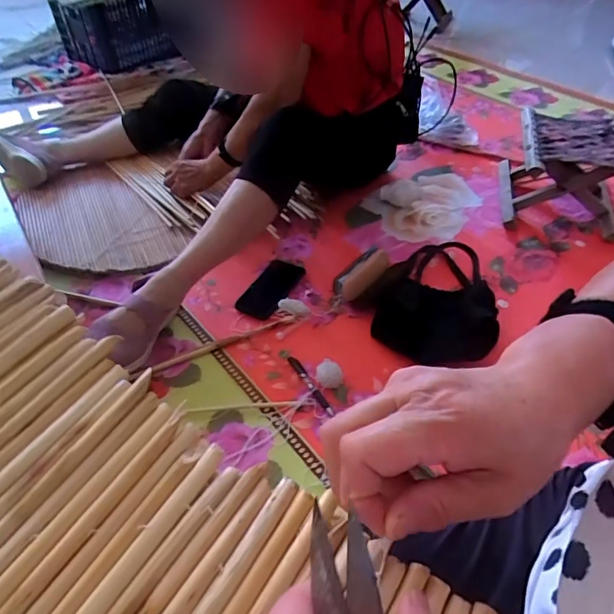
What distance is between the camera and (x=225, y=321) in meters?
0.92

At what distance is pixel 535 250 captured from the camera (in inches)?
41.36

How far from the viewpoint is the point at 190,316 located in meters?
0.93

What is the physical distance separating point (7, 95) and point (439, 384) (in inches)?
74.39

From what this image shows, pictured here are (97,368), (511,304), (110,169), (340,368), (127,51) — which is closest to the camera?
(97,368)

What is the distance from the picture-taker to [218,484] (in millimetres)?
239

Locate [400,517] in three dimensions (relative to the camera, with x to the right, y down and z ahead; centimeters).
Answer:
(3.8, 8.6, 19.7)

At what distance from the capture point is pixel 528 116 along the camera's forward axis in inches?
45.03

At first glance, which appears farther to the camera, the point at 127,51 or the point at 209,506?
the point at 127,51

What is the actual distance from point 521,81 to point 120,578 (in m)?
1.72

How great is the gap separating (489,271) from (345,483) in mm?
897

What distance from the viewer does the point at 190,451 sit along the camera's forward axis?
251 millimetres

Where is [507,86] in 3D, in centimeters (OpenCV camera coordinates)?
(64.0, -70.2, 154.5)

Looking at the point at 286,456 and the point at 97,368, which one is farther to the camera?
the point at 286,456

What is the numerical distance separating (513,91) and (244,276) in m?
1.12

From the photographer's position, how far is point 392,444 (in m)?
0.20

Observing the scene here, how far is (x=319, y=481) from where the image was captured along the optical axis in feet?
2.32

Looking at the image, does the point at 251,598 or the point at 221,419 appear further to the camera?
the point at 221,419

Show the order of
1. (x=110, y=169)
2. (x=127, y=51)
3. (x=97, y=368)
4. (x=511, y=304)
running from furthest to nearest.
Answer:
1. (x=127, y=51)
2. (x=110, y=169)
3. (x=511, y=304)
4. (x=97, y=368)

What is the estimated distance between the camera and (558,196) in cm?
112.5

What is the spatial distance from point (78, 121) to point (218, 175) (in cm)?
67.9

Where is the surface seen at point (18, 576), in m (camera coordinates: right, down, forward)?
(-0.124, 0.115, 0.207)

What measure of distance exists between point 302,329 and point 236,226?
0.22 metres
